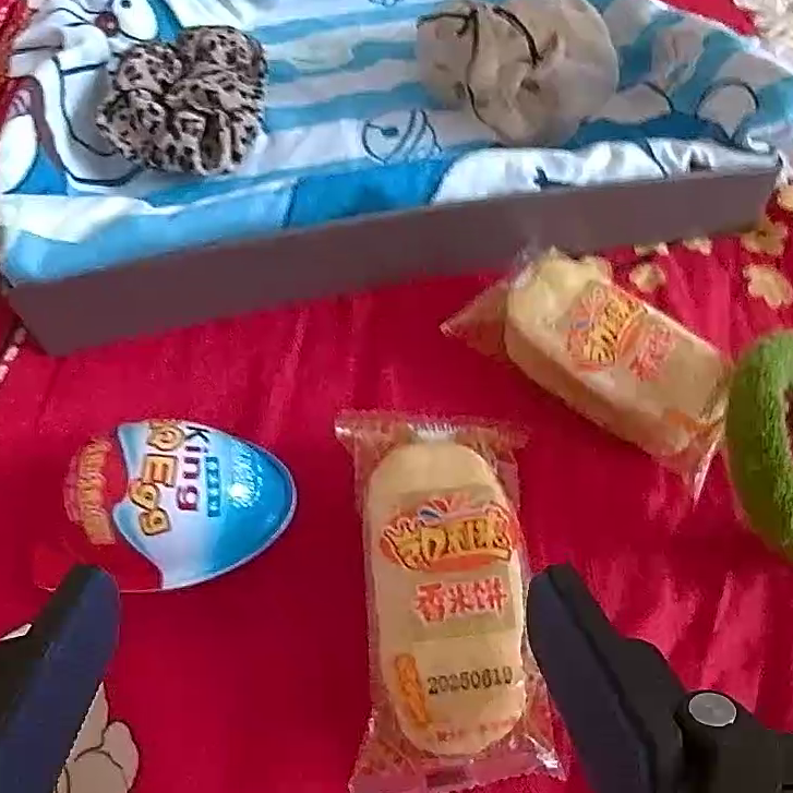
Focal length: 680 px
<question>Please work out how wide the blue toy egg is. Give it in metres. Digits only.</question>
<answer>0.049</answer>
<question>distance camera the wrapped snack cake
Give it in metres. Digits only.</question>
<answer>0.159</answer>
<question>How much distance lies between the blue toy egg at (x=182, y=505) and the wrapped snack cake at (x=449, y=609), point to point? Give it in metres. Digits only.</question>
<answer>0.072</answer>
